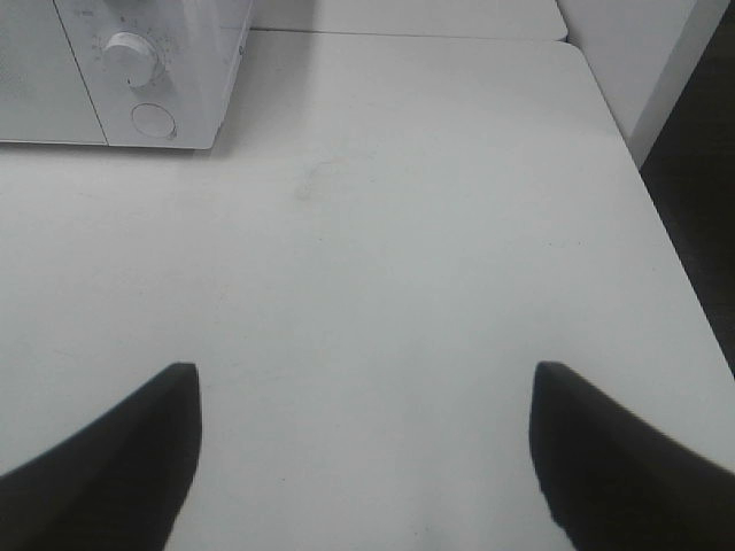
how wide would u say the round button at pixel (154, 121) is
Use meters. 0.035 m.
